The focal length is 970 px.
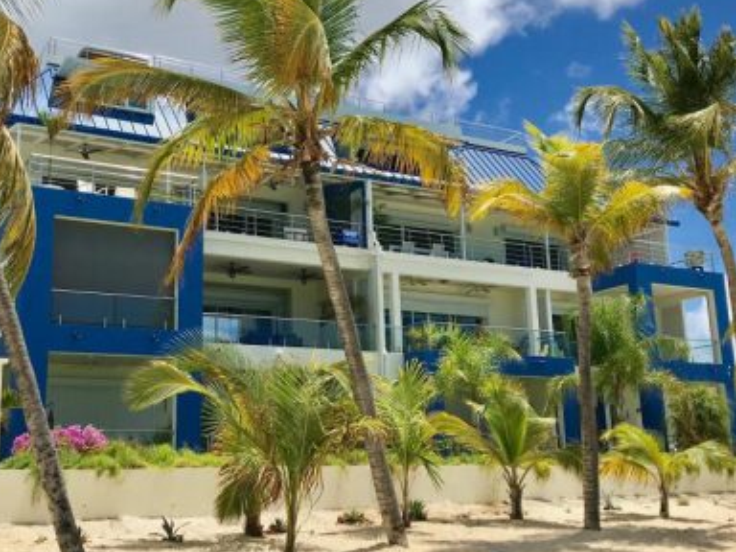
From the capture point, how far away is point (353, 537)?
42.7ft

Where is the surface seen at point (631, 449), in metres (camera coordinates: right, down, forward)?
(4.52, 2.98, 16.84)

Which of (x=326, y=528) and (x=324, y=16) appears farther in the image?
(x=326, y=528)

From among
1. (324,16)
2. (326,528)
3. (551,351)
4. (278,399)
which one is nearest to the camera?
(278,399)

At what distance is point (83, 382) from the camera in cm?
2170

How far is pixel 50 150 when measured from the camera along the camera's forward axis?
74.7 ft

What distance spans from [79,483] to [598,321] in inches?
491

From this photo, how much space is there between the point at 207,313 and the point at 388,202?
281 inches

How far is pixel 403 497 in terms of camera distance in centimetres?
1466

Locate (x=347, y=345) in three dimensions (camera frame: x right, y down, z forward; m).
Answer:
(-0.25, 0.88, 12.18)

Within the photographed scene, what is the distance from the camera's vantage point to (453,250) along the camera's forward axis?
94.7 feet

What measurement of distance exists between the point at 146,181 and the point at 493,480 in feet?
31.6

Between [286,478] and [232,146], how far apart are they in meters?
4.79

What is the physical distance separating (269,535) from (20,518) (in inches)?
137

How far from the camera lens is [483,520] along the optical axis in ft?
52.2

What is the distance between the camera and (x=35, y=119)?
22621 mm

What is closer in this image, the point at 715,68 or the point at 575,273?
the point at 575,273

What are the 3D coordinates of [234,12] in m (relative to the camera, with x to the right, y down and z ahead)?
(-1.57, -3.11, 11.37)

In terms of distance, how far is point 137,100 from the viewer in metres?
11.7

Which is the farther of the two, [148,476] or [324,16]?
[148,476]

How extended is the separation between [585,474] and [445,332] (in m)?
8.81

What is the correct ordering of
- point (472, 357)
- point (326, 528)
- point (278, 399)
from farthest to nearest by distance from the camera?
point (472, 357) > point (326, 528) > point (278, 399)

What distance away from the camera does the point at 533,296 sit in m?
27.1
